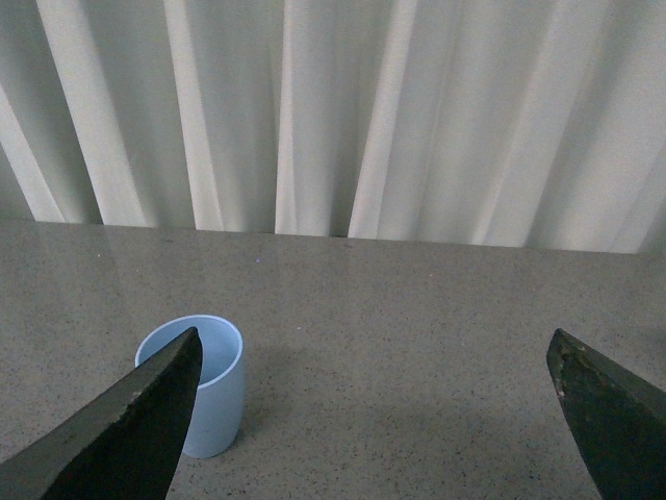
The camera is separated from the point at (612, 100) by 54cm.
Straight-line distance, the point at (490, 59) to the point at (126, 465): 58cm.
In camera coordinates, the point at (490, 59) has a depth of 52cm.
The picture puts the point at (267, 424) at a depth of 38cm.
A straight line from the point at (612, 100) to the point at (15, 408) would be 77cm long.
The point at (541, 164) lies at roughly 58cm from the camera.
